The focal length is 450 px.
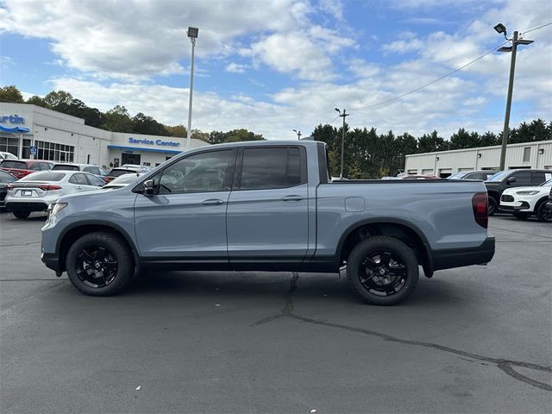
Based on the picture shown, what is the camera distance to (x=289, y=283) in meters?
6.54

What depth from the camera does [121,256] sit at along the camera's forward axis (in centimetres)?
558

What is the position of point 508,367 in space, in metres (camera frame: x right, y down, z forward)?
(1.94, 1.34, 3.78)

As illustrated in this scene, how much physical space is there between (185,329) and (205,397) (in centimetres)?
141

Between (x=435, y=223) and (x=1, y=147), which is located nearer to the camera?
(x=435, y=223)

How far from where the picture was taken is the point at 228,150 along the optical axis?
5.68 metres

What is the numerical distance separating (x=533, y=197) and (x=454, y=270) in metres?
9.92

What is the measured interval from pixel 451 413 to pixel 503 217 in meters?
16.3

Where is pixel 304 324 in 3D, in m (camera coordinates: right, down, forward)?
(0.30, 1.24, 4.78)

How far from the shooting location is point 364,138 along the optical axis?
78562 millimetres

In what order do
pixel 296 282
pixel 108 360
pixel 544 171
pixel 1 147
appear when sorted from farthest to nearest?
1. pixel 1 147
2. pixel 544 171
3. pixel 296 282
4. pixel 108 360

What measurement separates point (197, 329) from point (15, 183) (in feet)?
37.0

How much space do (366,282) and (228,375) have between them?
94.9 inches

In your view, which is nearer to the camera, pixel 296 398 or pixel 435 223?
pixel 296 398

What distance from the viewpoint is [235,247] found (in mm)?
5395

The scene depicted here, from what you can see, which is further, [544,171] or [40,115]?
[40,115]

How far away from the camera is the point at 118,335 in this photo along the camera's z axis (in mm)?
4402

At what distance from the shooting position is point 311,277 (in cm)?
695

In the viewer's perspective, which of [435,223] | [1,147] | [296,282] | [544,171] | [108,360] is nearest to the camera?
[108,360]

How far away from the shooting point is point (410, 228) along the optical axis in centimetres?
531

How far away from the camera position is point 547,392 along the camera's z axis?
3.36 meters

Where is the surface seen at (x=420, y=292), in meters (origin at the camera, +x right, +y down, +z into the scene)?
(1.95, 1.16, 6.12)

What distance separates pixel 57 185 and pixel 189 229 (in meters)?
9.53
